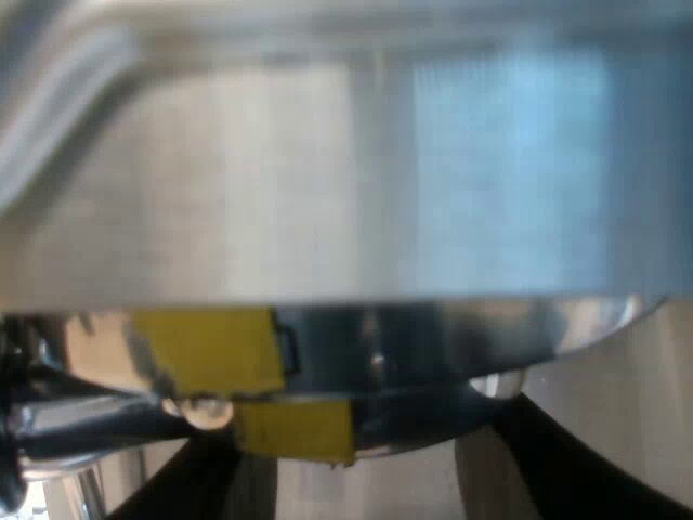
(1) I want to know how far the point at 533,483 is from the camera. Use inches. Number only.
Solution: 2.9
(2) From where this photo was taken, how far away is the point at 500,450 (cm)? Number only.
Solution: 8.5
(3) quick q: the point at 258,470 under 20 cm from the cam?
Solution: Yes
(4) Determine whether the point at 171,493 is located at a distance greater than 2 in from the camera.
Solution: Yes
